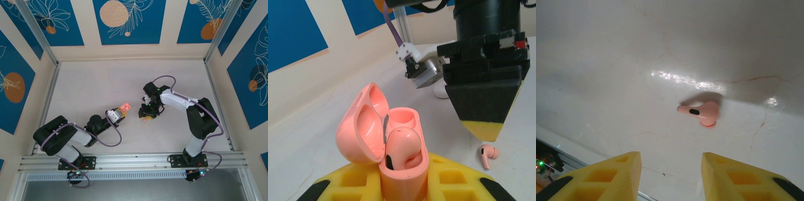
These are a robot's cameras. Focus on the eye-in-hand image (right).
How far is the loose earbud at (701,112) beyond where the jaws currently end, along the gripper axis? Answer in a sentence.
Ignoring sideways offset, the loose earbud at (701,112) is ahead of the fingertips along the gripper's pointing direction by 2.5 centimetres.

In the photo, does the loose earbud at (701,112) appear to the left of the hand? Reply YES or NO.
NO

